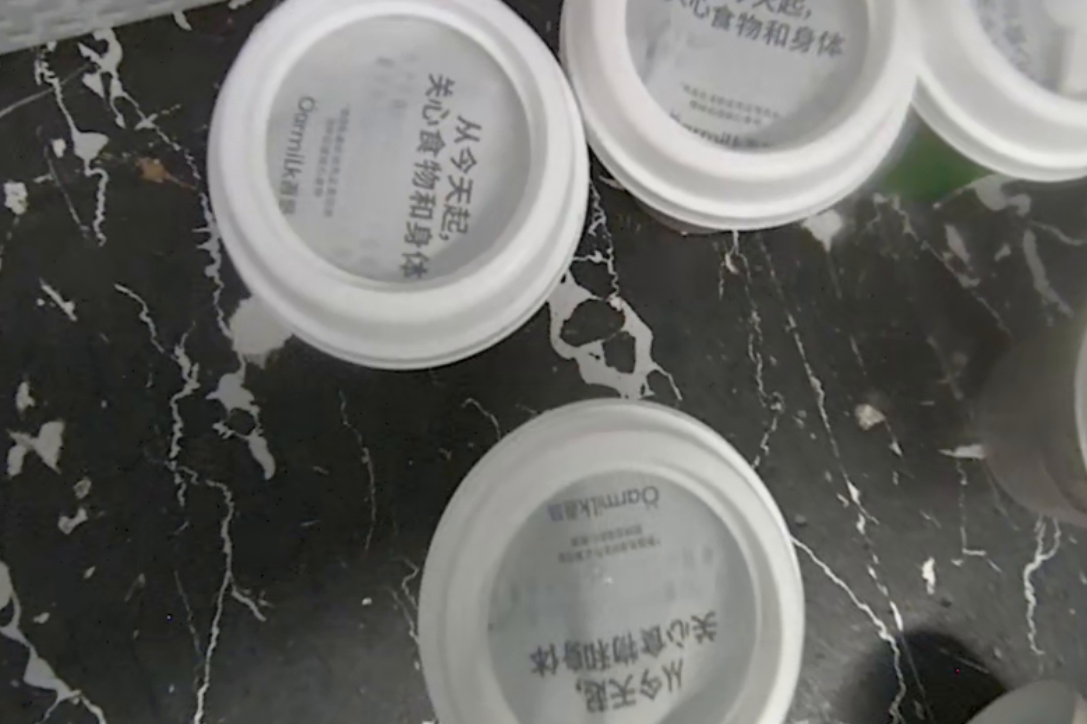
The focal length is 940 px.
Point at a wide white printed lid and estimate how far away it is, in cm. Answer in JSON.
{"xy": [399, 166], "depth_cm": 17.8}
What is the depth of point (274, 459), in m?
0.232
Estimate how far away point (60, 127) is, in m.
0.236
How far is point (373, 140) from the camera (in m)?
0.177
